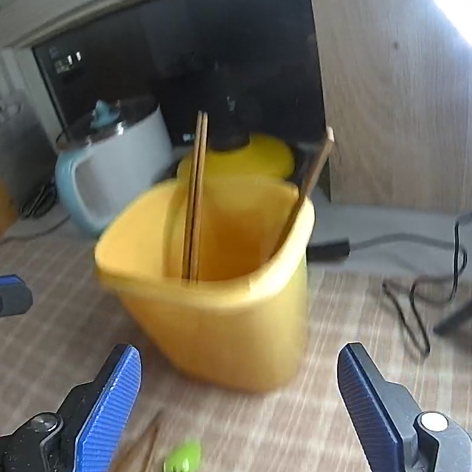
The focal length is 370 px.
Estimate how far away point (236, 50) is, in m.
0.502
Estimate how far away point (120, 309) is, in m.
0.403
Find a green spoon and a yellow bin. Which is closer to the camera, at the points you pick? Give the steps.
Green spoon: pixel (185, 457), depth ≈ 25.5 cm
Yellow bin: pixel (234, 330), depth ≈ 22.2 cm
Depths: 22.2 < 25.5
Answer: yellow bin
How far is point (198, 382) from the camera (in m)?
0.312
